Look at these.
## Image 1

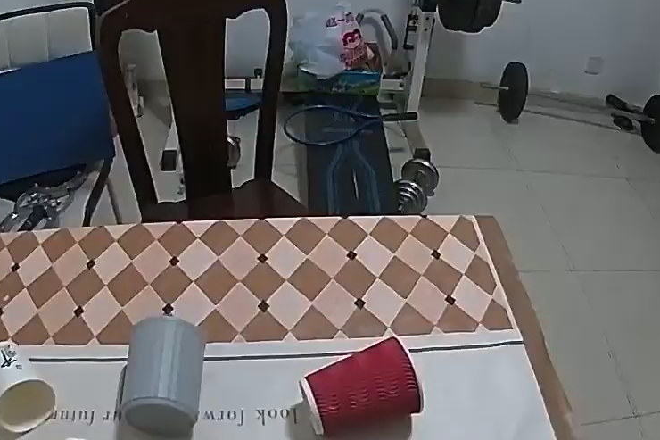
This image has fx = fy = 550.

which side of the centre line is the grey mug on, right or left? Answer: left
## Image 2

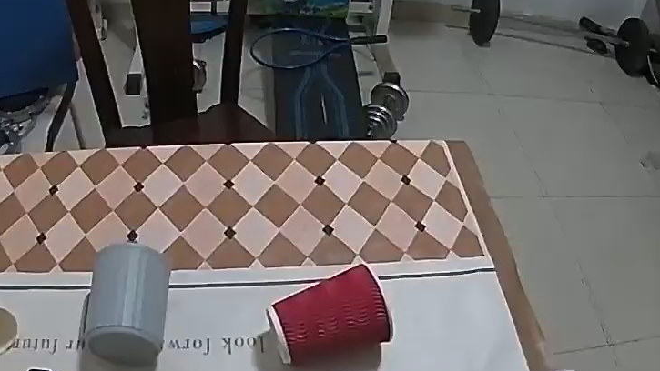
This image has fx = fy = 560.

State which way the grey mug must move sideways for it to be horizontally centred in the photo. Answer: right
